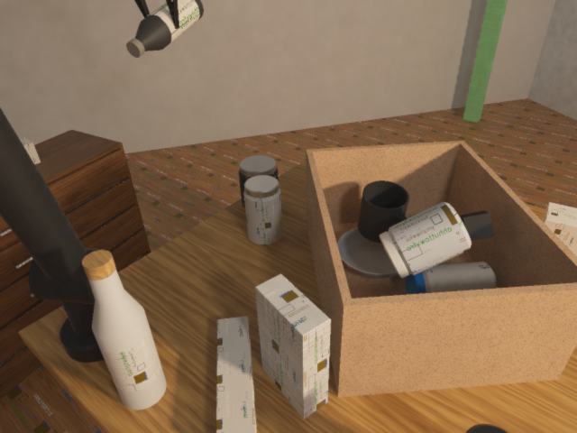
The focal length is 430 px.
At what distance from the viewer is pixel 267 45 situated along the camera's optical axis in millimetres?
2786

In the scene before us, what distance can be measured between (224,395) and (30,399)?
1.213m

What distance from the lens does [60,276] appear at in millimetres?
548

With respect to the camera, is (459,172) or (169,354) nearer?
(169,354)

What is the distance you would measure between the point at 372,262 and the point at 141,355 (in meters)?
0.432

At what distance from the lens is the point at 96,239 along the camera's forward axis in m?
1.569

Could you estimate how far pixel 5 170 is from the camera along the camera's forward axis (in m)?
0.434

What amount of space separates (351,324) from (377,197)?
36.7 centimetres

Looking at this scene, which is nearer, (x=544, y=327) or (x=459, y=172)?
(x=544, y=327)

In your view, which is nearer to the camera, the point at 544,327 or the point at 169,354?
the point at 544,327

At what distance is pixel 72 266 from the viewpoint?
1.799ft

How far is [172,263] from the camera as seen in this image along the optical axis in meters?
0.805

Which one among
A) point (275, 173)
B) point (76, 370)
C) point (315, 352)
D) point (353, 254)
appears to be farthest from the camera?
point (275, 173)

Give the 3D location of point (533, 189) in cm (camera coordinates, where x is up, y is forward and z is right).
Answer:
(14.7, 238.6, 135.6)

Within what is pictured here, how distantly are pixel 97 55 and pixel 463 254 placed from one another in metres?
2.500

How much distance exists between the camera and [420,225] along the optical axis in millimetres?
629

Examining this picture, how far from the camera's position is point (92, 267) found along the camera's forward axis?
1.464 ft

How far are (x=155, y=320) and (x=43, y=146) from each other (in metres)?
1.179

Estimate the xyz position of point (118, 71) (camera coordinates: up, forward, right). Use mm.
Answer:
(884, 2631, -1038)

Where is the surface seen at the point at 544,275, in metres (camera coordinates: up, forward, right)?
(-0.080, 0.580, 0.345)

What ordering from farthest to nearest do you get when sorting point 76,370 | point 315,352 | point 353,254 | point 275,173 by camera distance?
point 275,173
point 353,254
point 76,370
point 315,352

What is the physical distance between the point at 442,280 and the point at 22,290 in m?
1.292

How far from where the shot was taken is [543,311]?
1.648ft
